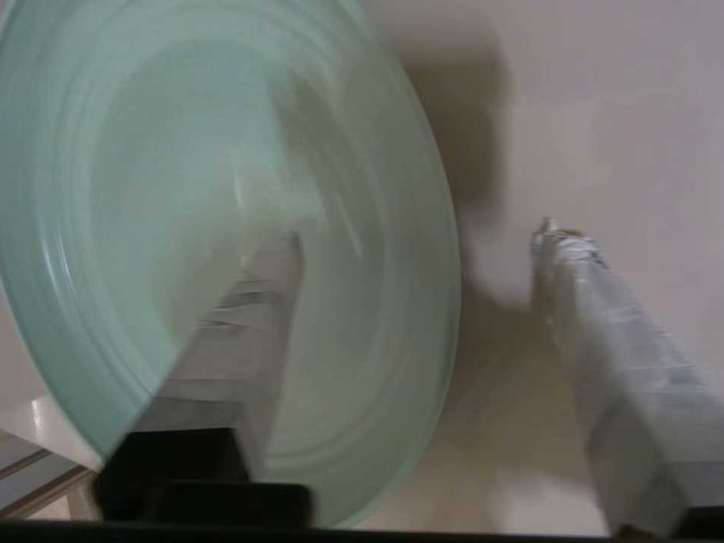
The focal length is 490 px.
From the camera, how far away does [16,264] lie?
0.598ft

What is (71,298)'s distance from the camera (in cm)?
19.5

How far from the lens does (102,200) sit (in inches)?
7.45

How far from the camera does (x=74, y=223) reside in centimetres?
19.4

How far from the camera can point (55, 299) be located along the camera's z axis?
0.192 m

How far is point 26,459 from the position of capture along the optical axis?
58.97 inches

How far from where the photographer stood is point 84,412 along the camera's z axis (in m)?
0.183

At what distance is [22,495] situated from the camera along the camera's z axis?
142.0 cm

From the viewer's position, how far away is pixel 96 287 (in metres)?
0.194

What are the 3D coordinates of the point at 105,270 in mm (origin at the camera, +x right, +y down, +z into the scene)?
(-99, 0, 193)
